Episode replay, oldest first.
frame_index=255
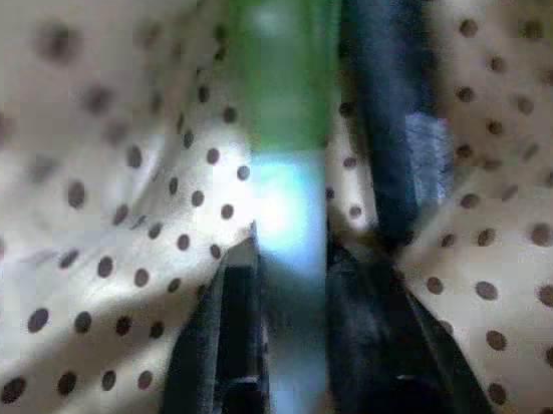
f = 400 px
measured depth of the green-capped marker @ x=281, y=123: 3.2 inches
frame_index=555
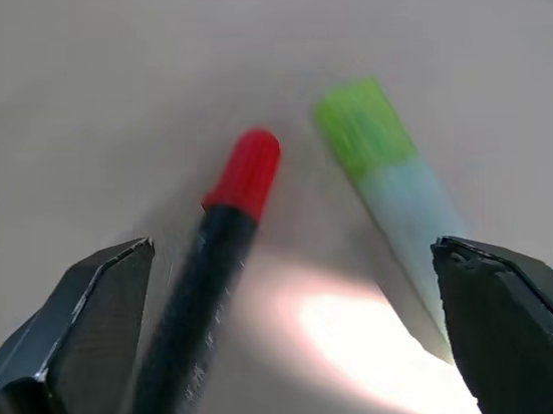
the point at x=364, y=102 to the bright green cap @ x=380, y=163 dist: 1.0 inches
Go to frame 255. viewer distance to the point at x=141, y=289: 3.7 inches
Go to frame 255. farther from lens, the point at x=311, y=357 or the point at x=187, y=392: the point at x=311, y=357
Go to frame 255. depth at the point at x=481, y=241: 3.7 inches
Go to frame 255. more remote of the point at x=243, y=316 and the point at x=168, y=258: the point at x=168, y=258
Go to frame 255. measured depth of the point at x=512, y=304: 3.5 inches
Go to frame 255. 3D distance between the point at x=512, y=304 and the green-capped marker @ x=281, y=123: 2.5 inches
